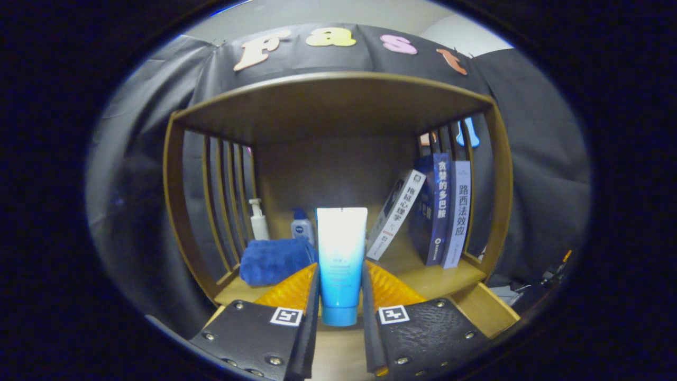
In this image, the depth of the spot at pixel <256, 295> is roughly 25 cm.
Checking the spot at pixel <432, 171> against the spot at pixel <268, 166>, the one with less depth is the spot at pixel <432, 171>.
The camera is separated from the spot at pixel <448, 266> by 30 cm.
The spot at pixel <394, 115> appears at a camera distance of 34 cm.
